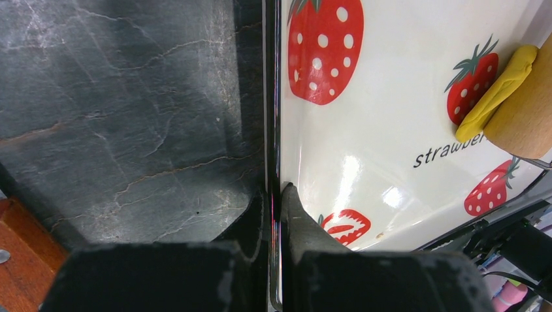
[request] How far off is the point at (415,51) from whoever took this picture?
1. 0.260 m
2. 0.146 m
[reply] 2.
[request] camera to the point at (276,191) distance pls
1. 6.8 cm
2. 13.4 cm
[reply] 2.
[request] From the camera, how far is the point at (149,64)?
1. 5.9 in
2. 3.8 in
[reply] 2.
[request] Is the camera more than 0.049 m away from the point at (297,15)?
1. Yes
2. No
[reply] 1.
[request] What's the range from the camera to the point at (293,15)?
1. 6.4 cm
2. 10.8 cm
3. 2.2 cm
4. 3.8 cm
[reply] 2.
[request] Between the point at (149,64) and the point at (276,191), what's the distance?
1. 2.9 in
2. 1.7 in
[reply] 1.
